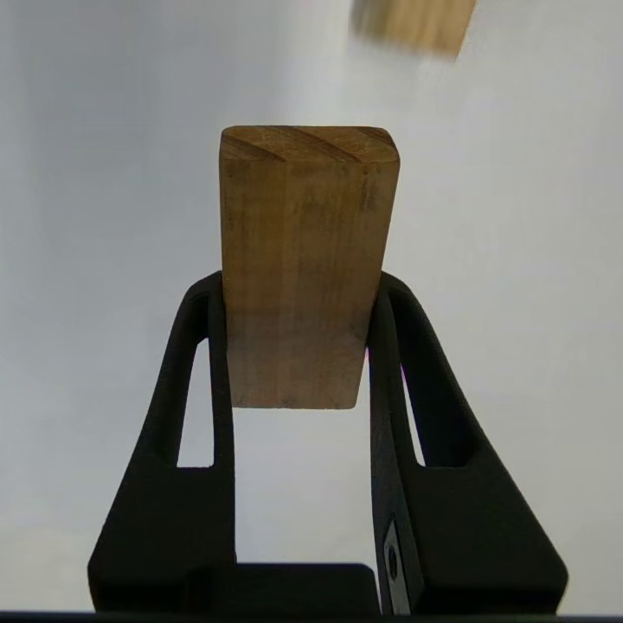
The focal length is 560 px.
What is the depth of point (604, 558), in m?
0.43
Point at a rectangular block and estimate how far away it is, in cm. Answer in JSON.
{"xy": [308, 178], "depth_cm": 10.1}
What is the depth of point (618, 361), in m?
0.34
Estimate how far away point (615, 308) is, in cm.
31.8
